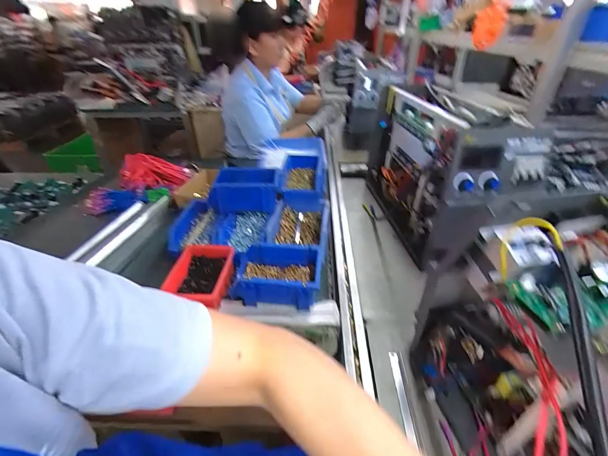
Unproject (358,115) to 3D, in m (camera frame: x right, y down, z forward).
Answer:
(0.211, -0.432, 1.151)

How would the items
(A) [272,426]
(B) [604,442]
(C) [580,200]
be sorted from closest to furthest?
(B) [604,442] < (C) [580,200] < (A) [272,426]

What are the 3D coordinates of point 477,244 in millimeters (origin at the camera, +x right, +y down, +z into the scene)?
(198, 19, 342)

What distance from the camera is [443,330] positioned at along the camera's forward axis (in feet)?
1.440

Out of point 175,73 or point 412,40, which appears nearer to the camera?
point 175,73

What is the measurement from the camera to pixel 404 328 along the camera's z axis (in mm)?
529

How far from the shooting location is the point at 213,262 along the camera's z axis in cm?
61.0

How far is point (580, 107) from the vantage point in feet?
5.666

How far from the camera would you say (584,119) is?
1759 mm

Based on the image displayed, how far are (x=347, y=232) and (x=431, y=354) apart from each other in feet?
1.317

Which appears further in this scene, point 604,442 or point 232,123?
point 232,123

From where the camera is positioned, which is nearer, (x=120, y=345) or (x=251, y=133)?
(x=120, y=345)

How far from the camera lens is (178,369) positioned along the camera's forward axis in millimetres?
211

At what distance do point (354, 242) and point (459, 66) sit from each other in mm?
1998

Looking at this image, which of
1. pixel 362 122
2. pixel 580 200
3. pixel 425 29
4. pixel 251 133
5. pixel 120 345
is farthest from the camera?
pixel 425 29

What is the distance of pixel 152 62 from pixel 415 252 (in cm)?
229.0

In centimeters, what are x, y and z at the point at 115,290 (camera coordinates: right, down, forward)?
(-13.0, 4.3, 20.7)

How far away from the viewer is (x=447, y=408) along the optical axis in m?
0.447

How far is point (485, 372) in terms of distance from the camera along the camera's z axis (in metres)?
0.429

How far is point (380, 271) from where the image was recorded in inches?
25.92

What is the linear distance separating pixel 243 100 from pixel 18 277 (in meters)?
1.162

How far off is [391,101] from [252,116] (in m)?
0.615

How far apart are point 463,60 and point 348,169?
149.3 cm
